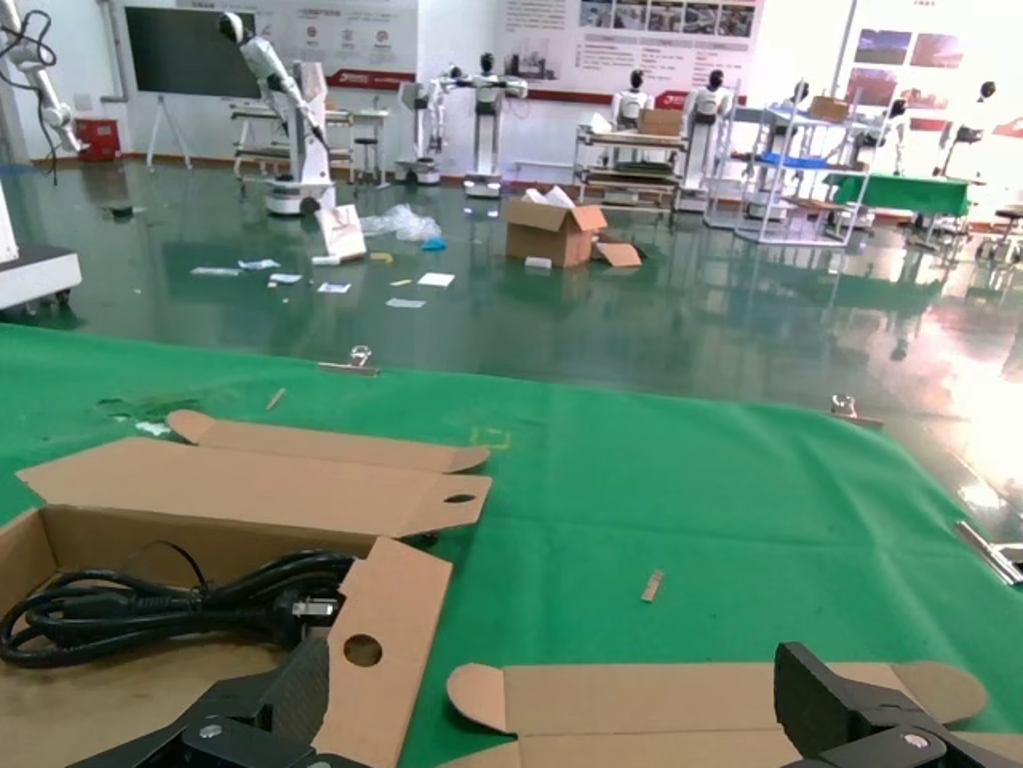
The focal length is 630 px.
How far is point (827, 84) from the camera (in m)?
5.361
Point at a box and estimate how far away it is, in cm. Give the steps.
Position in the image: (555, 232)
Endpoints: (506, 231), (591, 238)
Span in pixels = sqrt((591 - 506)**2 + (238 - 231)**2) = 85 px
Actual span ~ 56.9 cm
Depth = focal length * actual span / span in pixels = 630 * 56.9 / 85 = 421.7 cm
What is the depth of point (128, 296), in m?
3.095
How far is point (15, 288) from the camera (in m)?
2.511
